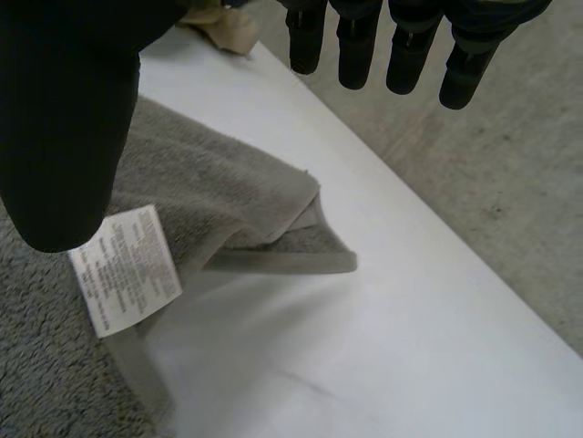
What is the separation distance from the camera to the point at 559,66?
52.6 cm

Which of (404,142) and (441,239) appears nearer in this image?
(441,239)

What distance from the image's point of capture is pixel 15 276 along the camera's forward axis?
4.82 inches

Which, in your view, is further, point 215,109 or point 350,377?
point 215,109

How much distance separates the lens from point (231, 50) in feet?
2.10

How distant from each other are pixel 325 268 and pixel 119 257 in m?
0.21

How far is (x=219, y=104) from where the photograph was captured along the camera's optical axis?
1.552ft

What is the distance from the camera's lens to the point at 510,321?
49.0 centimetres

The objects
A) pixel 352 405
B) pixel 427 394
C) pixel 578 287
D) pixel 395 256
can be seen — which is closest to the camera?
pixel 352 405

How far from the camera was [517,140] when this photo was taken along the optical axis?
570 millimetres

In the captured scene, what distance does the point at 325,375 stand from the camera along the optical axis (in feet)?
0.79

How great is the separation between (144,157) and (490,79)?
57.9cm

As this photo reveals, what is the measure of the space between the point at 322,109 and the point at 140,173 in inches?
21.09

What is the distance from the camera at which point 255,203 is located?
28.7 cm

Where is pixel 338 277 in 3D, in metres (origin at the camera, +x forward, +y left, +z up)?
(0.329, -0.046, -0.057)

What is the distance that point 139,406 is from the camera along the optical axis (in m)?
0.15

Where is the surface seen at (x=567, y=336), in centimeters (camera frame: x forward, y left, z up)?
(56.0, -44.1, -18.9)

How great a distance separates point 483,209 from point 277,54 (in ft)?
1.81

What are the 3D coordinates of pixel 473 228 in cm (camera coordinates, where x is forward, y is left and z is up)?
(62.8, -32.5, -2.2)

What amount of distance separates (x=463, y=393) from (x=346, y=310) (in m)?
0.13

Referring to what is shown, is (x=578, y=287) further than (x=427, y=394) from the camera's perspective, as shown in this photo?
Yes

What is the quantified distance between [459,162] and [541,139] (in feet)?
0.40

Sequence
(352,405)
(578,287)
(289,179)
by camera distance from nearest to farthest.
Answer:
(352,405)
(289,179)
(578,287)
